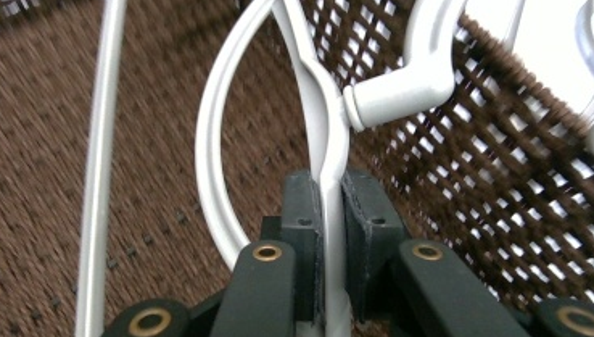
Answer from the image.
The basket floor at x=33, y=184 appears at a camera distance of 19.8 centimeters.
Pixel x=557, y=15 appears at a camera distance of 31.7 centimeters.
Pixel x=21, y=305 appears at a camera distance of 17.6 centimeters.
